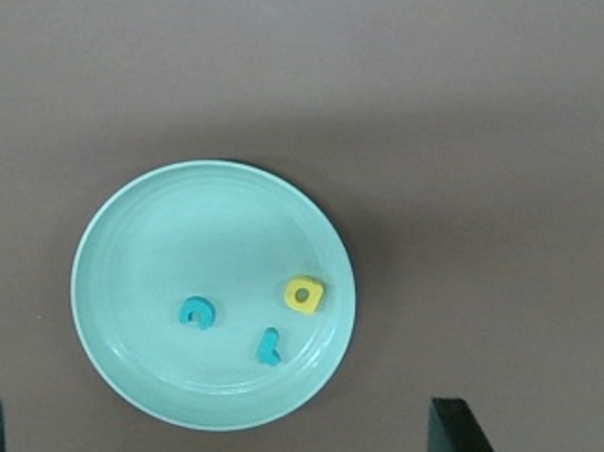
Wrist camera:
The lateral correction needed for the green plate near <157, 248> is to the left.
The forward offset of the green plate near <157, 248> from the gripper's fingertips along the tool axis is 0.349 m.
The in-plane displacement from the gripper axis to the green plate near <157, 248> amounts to 0.067 m left and 0.044 m down.
